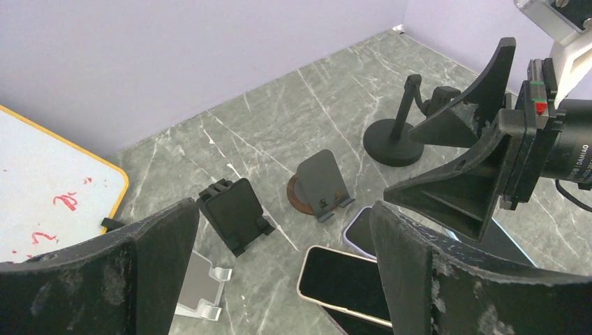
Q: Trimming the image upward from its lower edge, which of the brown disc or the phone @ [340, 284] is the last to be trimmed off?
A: The brown disc
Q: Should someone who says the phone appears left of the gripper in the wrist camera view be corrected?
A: Yes
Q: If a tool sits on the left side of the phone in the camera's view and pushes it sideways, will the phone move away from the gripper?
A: Yes
